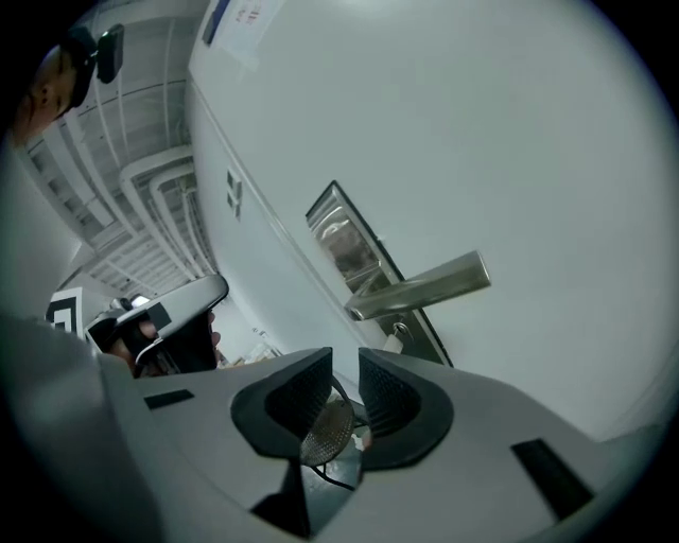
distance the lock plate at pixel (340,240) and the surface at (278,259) about 38.7 centimetres
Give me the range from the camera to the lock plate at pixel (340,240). about 19.3 centimetres
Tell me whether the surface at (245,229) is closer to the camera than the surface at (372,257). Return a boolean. false
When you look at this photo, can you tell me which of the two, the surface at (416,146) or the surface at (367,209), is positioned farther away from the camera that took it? the surface at (367,209)
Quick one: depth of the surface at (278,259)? about 51.7 centimetres
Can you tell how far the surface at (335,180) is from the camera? about 16.5 centimetres
